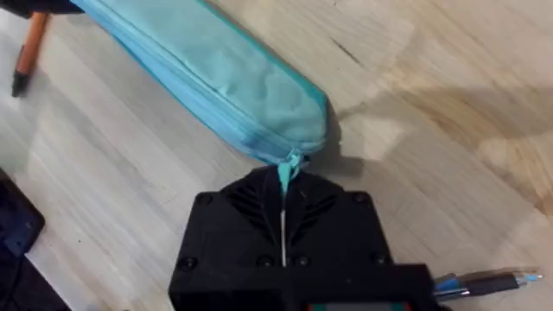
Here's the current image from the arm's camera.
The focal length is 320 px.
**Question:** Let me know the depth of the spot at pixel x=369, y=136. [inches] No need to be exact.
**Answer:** ~10 inches.

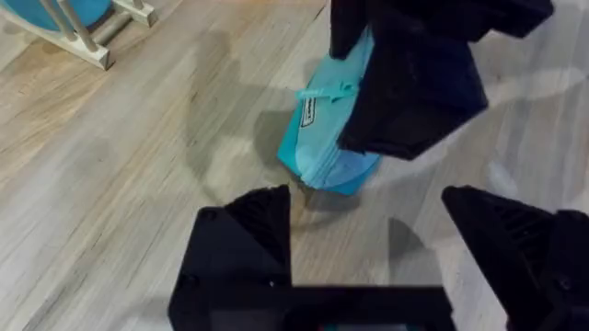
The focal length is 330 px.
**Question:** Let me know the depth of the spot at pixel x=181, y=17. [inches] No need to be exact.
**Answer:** ~14 inches.

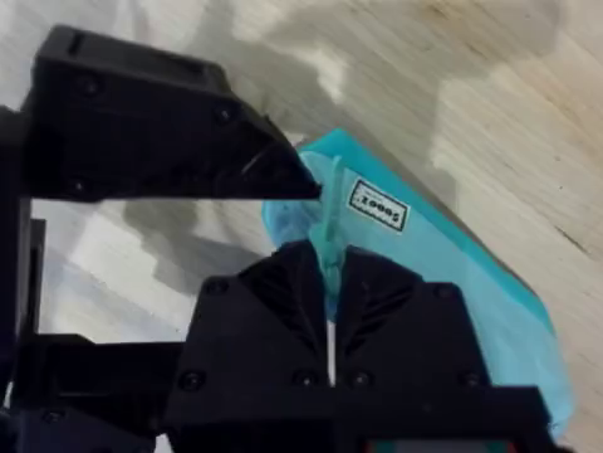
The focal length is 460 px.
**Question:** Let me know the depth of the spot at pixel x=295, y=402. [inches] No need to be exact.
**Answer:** ~4 inches.

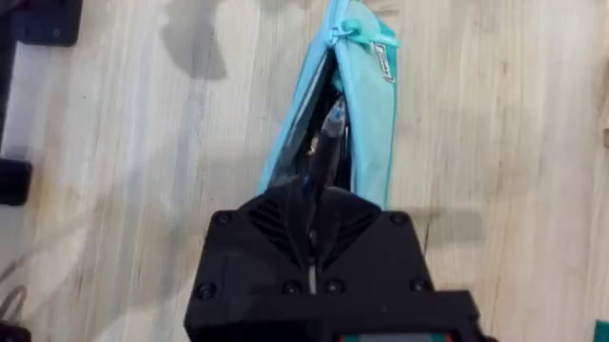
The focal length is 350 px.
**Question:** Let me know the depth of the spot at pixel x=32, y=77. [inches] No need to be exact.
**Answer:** ~15 inches.

